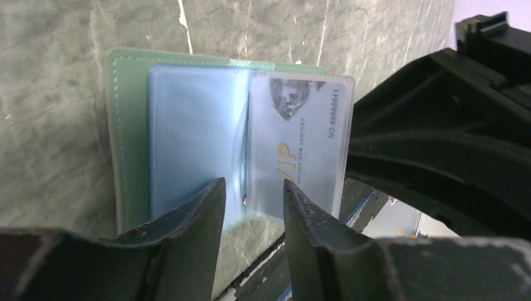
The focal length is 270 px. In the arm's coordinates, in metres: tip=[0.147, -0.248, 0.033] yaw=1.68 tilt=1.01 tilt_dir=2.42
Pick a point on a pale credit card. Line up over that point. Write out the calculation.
Pale credit card: pixel (300, 144)
Spot straight below the gripper: (236, 177)
Gap right in the image ≈ 0.011 m
Gap up in the image ≈ 0.024 m
Image right, in the arm's axes = (cos(yaw), sin(yaw)) = (cos(1.68), sin(1.68)) = (-0.109, 0.994)
Image up, in the arm's axes = (-sin(yaw), cos(yaw)) = (-0.994, -0.109)
Move = gap right × image right + gap up × image up = 0.011 × (-0.109, 0.994) + 0.024 × (-0.994, -0.109) = (-0.025, 0.008) m
Target = tip + move = (0.147, -0.248) + (-0.025, 0.008) = (0.122, -0.240) m
Distance to move = √((-0.025)² + 0.008²) = 0.026 m
Lined up before moving (within 0.02 m)? 0.026 ≥ 0.02, so no
